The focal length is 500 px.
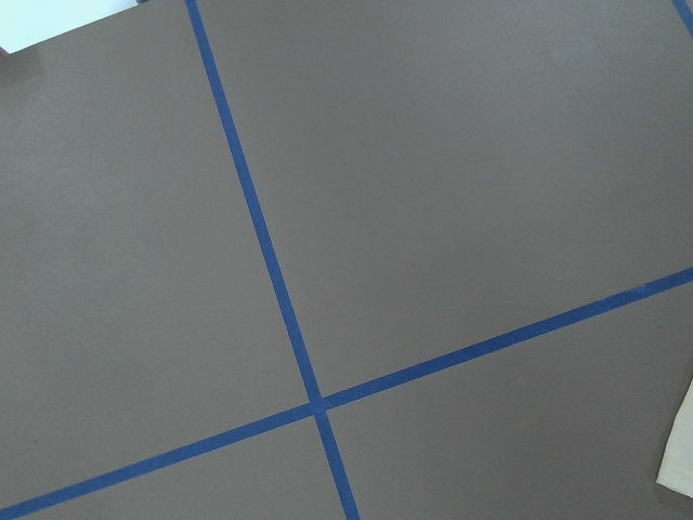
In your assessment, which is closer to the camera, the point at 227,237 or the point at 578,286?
the point at 578,286

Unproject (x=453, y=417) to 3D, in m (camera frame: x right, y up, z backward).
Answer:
(0.080, -0.117, -0.381)

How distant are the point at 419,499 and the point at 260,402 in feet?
0.46

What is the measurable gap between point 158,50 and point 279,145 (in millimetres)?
152

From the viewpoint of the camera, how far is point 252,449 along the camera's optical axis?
0.39m

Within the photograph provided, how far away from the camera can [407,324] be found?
39.7 centimetres

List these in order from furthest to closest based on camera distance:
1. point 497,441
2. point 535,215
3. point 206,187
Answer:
point 206,187 → point 535,215 → point 497,441

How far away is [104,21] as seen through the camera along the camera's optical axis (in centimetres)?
47.4

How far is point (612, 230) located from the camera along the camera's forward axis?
0.40m

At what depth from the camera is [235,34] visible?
1.505 ft

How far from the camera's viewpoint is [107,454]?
39.7 centimetres

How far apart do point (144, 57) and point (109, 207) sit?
0.472ft

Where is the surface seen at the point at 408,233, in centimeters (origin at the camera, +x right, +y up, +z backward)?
(5.0, 2.4, -41.0)

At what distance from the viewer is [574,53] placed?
42.8 centimetres

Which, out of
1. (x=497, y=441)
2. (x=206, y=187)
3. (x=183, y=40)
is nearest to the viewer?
(x=497, y=441)

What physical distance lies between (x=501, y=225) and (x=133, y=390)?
1.063 ft

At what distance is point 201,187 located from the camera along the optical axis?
0.43 metres

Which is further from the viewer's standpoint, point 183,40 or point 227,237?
point 183,40

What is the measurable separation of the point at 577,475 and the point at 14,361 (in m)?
0.45

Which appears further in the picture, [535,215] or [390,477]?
[535,215]

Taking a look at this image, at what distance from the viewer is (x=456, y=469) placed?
374 millimetres

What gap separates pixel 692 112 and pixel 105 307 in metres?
0.51

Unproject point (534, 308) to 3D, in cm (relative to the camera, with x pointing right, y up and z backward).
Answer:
(14.5, -3.5, -39.1)
